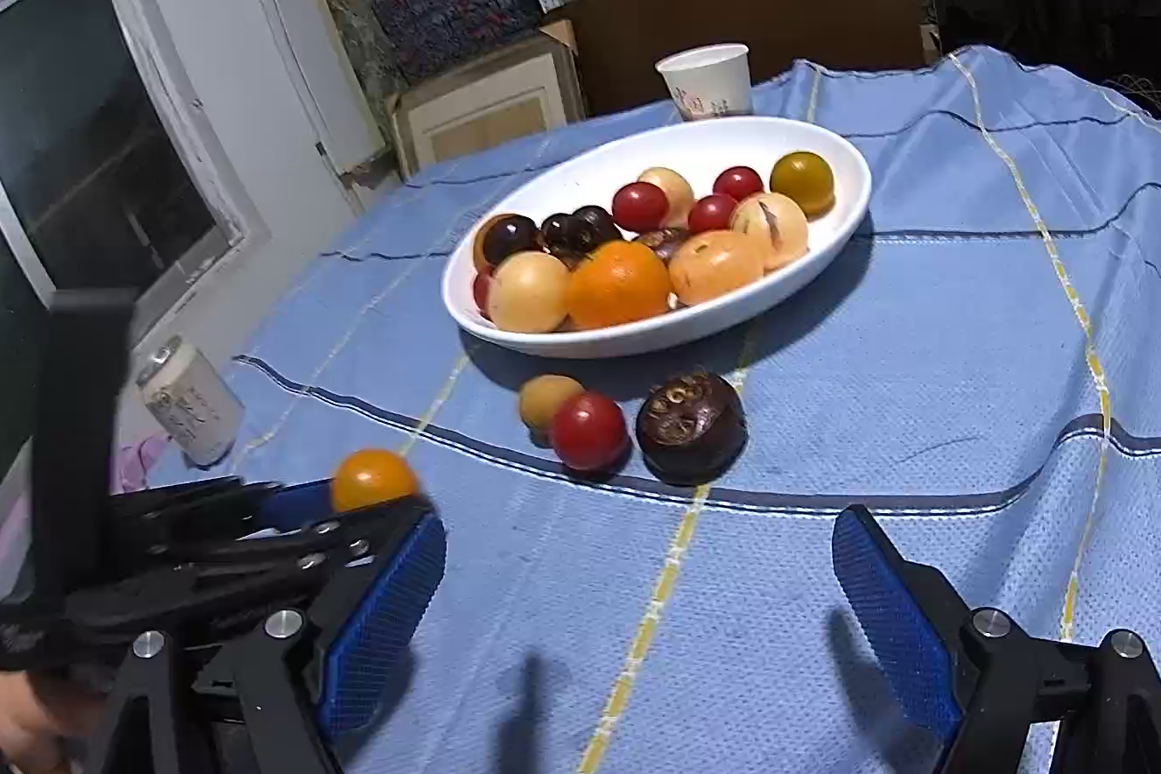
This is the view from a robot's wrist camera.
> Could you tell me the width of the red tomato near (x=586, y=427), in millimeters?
About 28 mm, judging by the image.
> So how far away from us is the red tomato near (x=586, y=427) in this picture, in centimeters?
19.2 cm from the camera.
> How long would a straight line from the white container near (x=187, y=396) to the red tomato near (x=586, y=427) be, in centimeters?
About 31.9 cm, straight-line.
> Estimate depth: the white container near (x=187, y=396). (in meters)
It's about 0.285 m away.
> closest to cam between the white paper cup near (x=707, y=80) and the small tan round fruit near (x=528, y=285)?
The small tan round fruit is in front.
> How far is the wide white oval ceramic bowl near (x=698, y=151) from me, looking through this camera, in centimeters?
The camera is 37.7 cm from the wide white oval ceramic bowl near (x=698, y=151).
